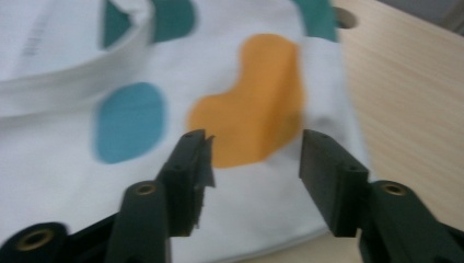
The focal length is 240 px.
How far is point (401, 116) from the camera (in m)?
0.235
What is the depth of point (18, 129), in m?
0.177
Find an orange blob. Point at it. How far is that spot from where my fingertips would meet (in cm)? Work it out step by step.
Where the fingertips would meet: at (250, 145), depth ≈ 11.2 cm
Orange blob: at (252, 110), depth ≈ 19.5 cm
Forward = object depth − fingertip depth = 19.5 − 11.2 = 8.3 cm
Right of the fingertips ≈ 0.8 cm
Down from the fingertips ≈ -2.4 cm
Straight-line distance = √(forward² + right² + down²) = √(8.3² + 0.8² + (-2.4)²) = 8.7 cm
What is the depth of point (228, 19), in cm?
22.8
